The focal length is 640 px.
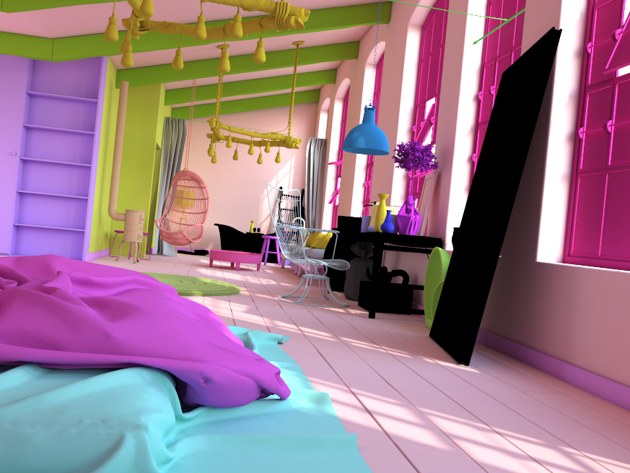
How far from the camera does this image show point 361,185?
34.4 ft

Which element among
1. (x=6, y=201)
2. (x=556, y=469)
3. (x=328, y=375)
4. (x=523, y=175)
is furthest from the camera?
(x=6, y=201)

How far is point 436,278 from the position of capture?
19.3 feet

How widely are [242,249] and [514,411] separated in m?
11.0

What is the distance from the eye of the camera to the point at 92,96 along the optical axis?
942 cm

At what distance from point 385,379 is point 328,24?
661 cm

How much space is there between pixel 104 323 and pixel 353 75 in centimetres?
974

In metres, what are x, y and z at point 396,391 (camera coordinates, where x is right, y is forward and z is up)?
(0.41, 3.24, -0.78)

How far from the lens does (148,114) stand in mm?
11450

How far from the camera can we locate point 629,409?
129 inches

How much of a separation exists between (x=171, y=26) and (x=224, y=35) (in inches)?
22.2

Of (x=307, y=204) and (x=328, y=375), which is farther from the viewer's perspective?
(x=307, y=204)

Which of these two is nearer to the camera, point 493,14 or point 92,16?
point 493,14

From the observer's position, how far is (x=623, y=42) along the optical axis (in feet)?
13.0

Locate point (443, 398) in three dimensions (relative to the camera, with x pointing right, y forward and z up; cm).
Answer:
(63, 315, -80)

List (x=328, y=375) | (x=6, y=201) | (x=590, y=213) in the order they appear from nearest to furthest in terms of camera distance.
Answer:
1. (x=328, y=375)
2. (x=590, y=213)
3. (x=6, y=201)

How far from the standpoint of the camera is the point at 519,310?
4.58 metres

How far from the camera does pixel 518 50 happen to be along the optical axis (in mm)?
5456

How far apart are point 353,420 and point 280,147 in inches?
505

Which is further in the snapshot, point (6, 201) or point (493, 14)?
point (6, 201)

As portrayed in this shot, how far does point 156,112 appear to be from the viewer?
452 inches

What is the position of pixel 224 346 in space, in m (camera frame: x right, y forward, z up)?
(-0.37, 2.63, -0.45)

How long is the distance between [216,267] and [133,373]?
8.80 metres
